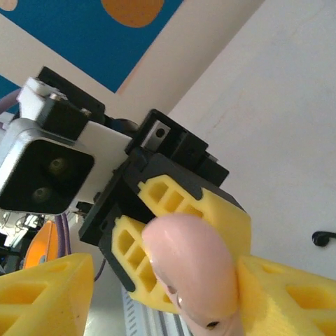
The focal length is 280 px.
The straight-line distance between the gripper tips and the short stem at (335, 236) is 25.7 centimetres.
